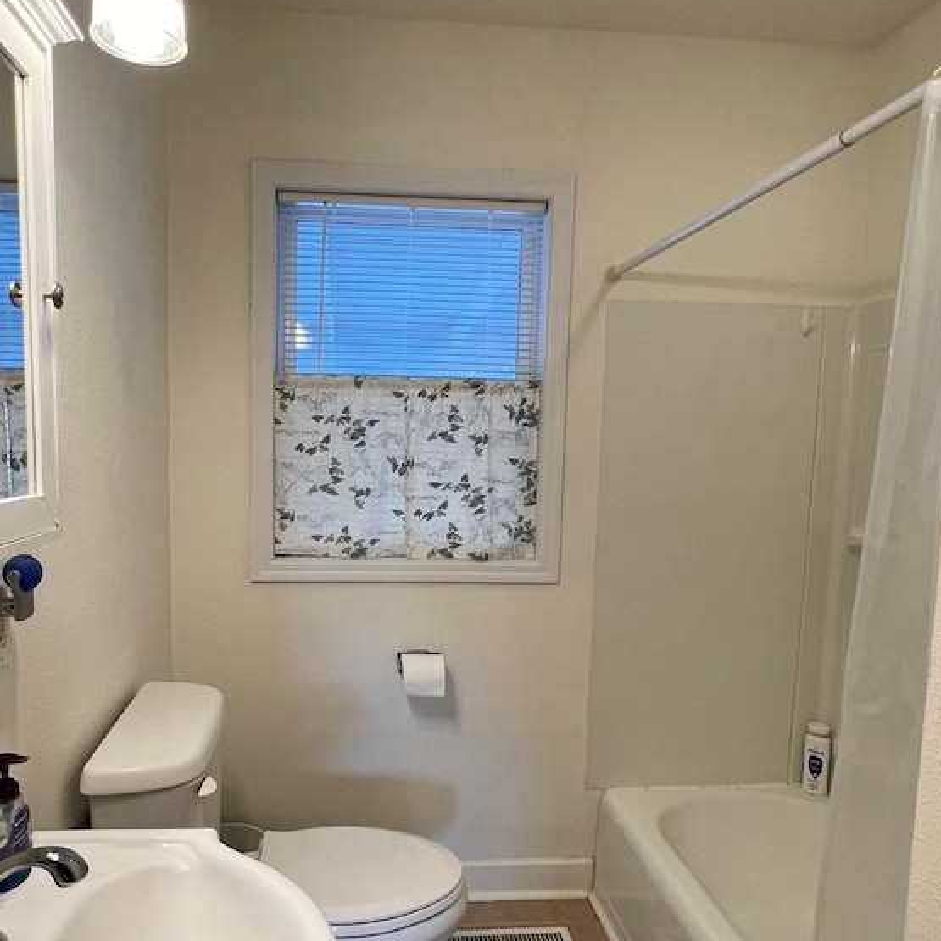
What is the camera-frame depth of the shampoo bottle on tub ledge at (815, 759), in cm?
205.3
